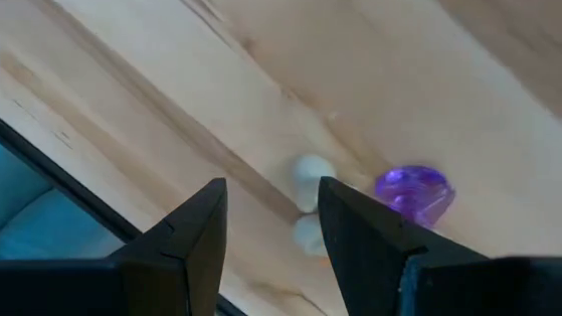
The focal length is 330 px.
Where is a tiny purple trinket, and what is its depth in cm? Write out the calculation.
Pixel: (413, 189)
Edges: (388, 172), (445, 210)
Span in pixels = sqrt((445 - 388)**2 + (210 - 172)**2) = 69 px
Real span ~ 2.4 cm
Distance from the camera = focal length * real span / span in pixels = 330 * 2.4 / 69 = 11.5 cm
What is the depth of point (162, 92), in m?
0.136
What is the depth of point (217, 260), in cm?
8.6
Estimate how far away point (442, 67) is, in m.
0.095
